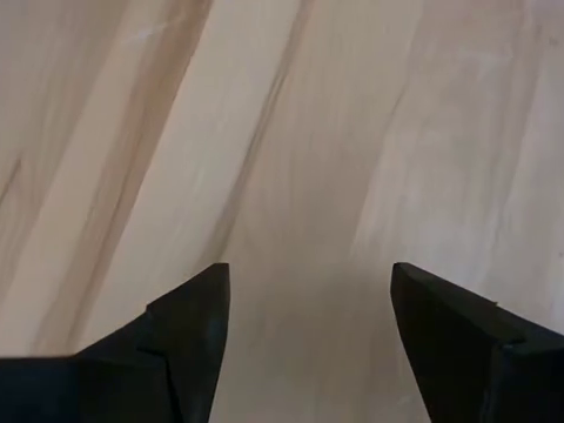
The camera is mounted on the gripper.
(1) At what distance from the camera does the spot at pixel (501, 136) appear, in centimetres? Just the number.
Solution: 14.2
(2) At what distance from the camera does the spot at pixel (474, 394) appear, in centimetres? Just the number.
Solution: 6.7
(3) At what distance from the camera does the spot at pixel (328, 46) appear, in centimetres? Just the number.
Solution: 16.4
